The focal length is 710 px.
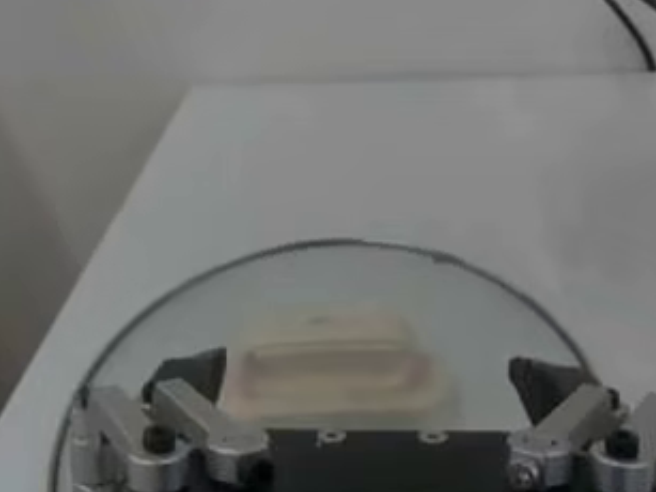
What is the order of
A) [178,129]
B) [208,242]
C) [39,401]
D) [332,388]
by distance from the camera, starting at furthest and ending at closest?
[178,129], [208,242], [39,401], [332,388]

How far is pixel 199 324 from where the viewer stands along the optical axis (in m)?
0.43

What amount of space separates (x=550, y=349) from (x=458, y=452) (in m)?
0.25

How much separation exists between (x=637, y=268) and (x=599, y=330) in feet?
0.21

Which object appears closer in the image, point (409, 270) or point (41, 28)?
point (409, 270)

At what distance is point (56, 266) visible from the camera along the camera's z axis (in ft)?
2.79

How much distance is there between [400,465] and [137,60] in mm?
608

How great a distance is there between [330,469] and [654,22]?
61.9cm

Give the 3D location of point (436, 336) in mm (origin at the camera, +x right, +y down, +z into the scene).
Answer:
(63, 51, 407)

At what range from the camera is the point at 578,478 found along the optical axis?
0.16m

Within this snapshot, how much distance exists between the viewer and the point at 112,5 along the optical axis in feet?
2.13

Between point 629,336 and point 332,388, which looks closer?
point 332,388

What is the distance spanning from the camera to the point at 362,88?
66.8 centimetres

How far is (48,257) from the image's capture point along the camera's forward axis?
84.3 cm

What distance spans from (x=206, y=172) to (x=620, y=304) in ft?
1.06

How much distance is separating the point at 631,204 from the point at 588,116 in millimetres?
129

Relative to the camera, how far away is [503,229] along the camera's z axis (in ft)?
1.61

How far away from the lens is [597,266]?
454 millimetres

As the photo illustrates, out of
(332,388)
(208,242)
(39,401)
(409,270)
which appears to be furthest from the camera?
(208,242)

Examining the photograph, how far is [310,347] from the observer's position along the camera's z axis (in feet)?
1.12

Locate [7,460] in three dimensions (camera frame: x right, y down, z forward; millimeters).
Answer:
(-165, 110, 370)

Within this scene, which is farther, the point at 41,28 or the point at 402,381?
the point at 41,28

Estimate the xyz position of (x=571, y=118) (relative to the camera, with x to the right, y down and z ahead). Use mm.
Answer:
(211, -110, 599)
